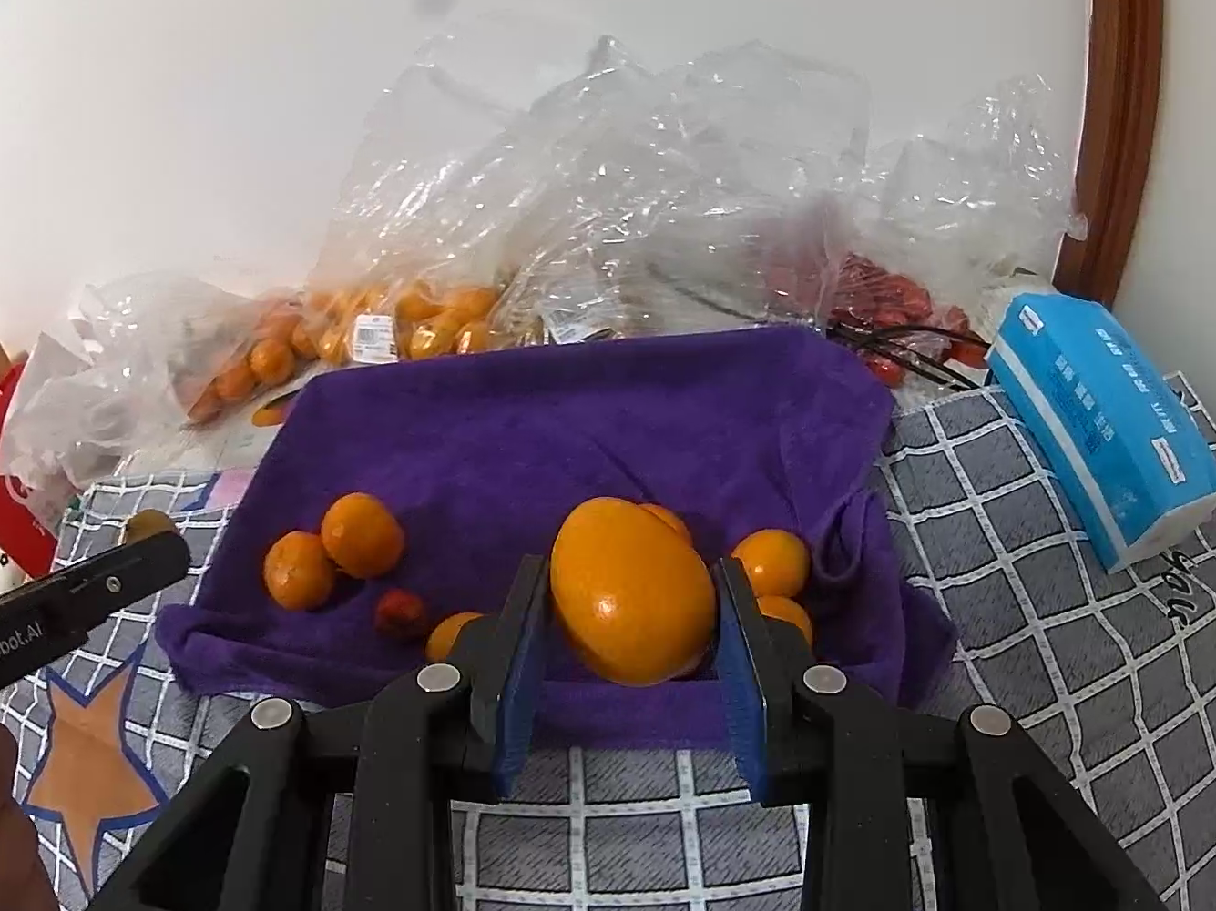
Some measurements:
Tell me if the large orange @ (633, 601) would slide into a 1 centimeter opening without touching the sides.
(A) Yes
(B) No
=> (B) No
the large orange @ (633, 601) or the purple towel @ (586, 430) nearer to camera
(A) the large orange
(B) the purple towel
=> (A) the large orange
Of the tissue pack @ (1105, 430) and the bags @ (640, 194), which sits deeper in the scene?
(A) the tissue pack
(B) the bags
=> (B) the bags
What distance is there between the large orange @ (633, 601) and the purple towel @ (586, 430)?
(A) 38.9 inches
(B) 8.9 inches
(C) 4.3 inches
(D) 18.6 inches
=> (B) 8.9 inches
